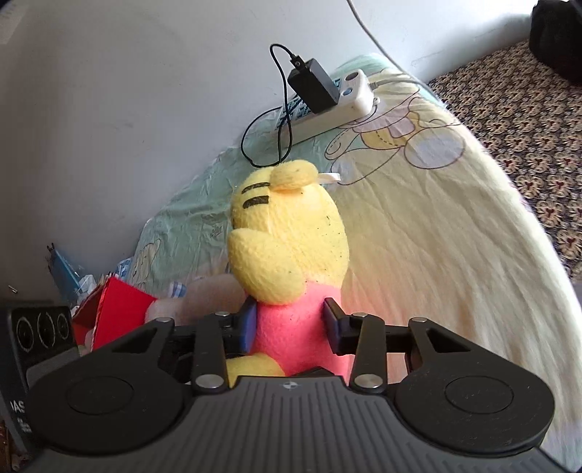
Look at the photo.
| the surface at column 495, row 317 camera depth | 13.6 cm |
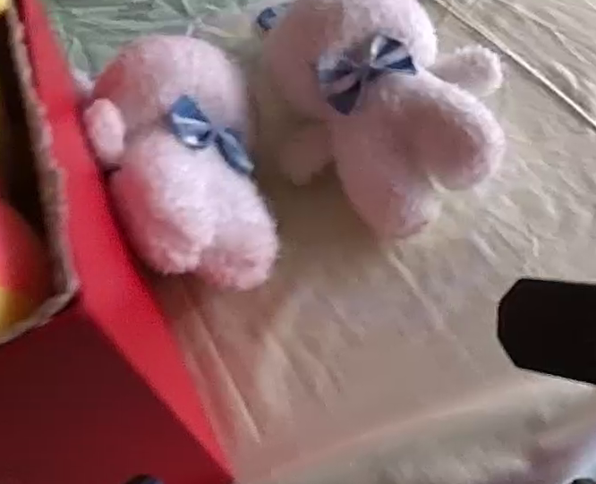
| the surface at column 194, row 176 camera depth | 24.0 cm |
